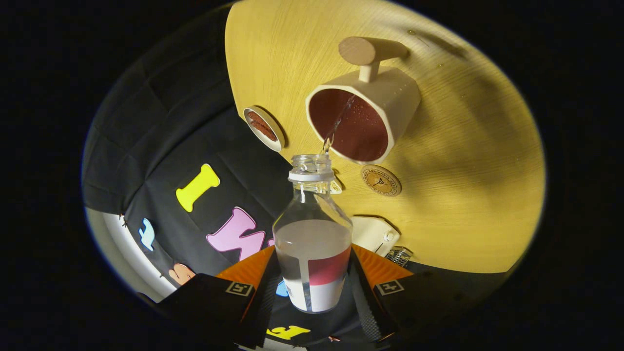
Depth estimate for the bottle @ (312, 243), please. [centimetres]
Answer:
Approx. 9.4 centimeters
Quick check: how far is the bottle @ (312, 243) from pixel (434, 149)? [centimetres]
Answer:
Approx. 23.0 centimeters
Find the distance between pixel (331, 217) and the camera. [centimetres]
Answer:
Approx. 10.5 centimeters
Please estimate how far pixel (278, 99) lies from the cup @ (362, 119). [centimetres]
Answer:
Approx. 27.6 centimeters
How much distance separates the camera from the cup @ (362, 119)? [centimetres]
Answer:
Approx. 18.4 centimeters
Camera distance of pixel (421, 145)? [centimetres]
Answer:
Approx. 20.4 centimeters
